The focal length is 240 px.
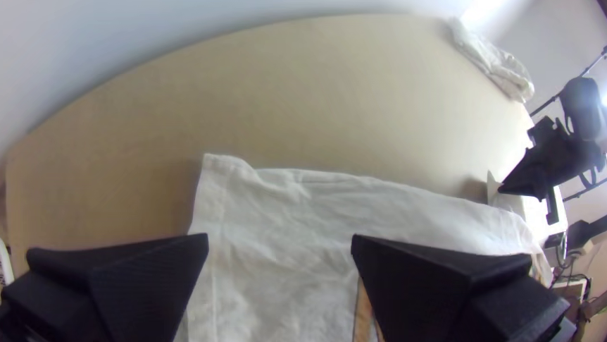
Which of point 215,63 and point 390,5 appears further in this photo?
point 390,5

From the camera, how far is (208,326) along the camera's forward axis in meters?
0.18

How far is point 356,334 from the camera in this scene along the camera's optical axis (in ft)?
0.71

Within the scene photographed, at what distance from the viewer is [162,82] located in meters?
0.28

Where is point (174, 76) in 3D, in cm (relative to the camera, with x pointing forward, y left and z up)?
(28.2, 17.3, 13.2)

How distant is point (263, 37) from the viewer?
33.4 cm

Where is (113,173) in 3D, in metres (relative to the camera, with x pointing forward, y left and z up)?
(0.222, 0.223, -0.001)

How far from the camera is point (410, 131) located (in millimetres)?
326

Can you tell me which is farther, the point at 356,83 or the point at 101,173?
the point at 356,83

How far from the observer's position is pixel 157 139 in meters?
0.25

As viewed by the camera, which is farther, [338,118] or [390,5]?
[390,5]

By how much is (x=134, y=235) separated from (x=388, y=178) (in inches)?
11.98

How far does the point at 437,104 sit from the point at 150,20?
0.52 m

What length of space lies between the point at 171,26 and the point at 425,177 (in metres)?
0.49

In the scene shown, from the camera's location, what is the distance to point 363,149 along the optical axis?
29.8 cm

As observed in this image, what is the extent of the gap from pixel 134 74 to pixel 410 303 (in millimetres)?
394

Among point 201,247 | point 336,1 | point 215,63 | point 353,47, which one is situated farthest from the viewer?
point 336,1

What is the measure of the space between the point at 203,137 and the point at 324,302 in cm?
22.5

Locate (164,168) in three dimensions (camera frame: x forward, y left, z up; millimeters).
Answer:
(239, 154, 3)

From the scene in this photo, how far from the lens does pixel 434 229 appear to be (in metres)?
0.26

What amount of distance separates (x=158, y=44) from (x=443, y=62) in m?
0.58

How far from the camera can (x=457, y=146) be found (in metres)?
0.34

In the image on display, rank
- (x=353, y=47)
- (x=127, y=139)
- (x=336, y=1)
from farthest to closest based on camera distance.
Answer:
1. (x=336, y=1)
2. (x=353, y=47)
3. (x=127, y=139)
